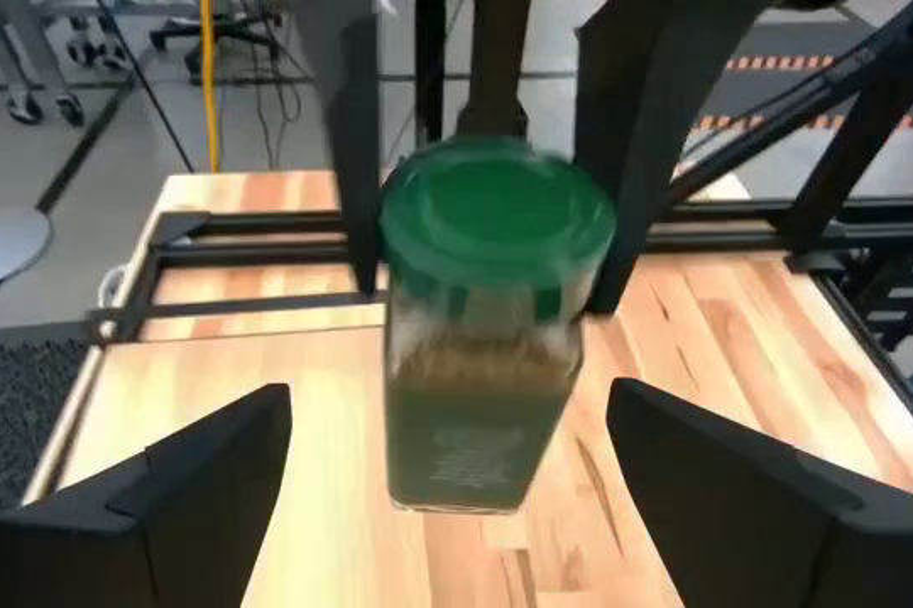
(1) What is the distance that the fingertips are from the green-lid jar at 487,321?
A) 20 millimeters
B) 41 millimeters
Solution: A)
